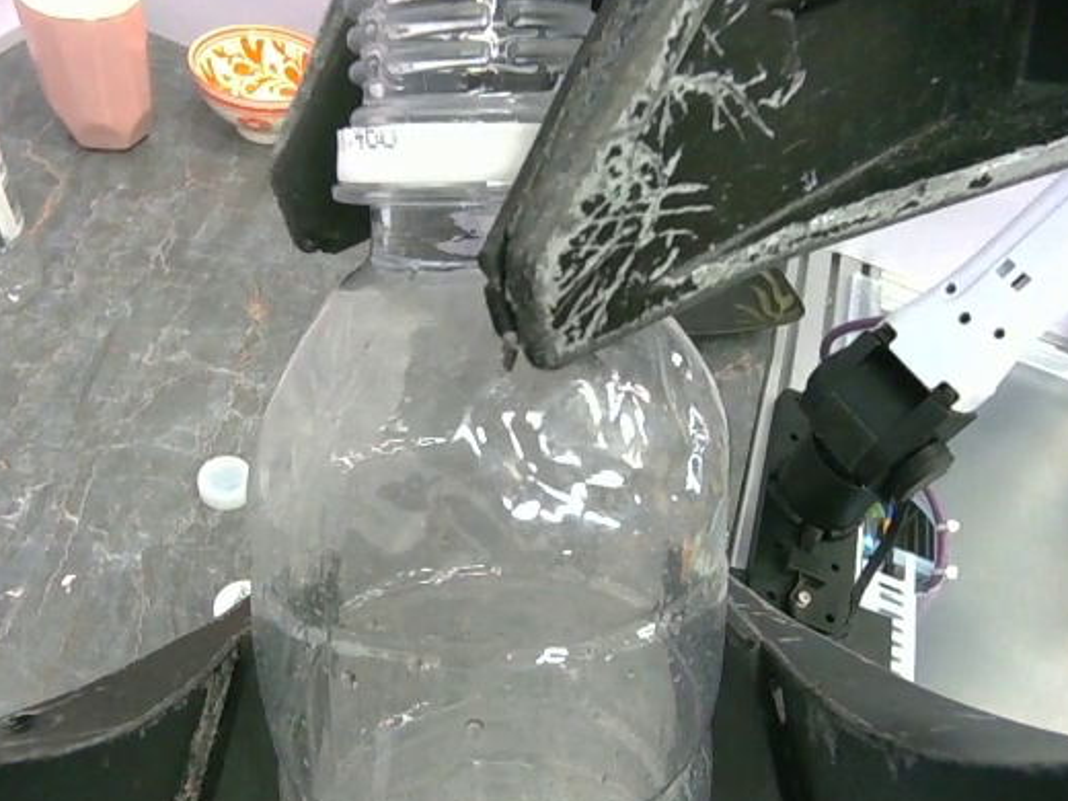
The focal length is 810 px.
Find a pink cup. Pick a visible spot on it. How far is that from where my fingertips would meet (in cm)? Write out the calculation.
Where the fingertips would meet: pixel (506, 571), depth ≈ 14.9 cm
Pink cup: pixel (85, 27), depth ≈ 54.6 cm
Ahead = object depth − fingertip depth = 54.6 − 14.9 = 39.7 cm
Right of the fingertips ≈ -29.4 cm
Down from the fingertips ≈ -32.3 cm
Total distance = √(ahead² + right² + down²) = √(39.7² + (-29.4)² + (-32.3)²) = 59.0 cm
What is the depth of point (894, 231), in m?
0.724
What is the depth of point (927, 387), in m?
0.430
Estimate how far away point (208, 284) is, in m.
0.578
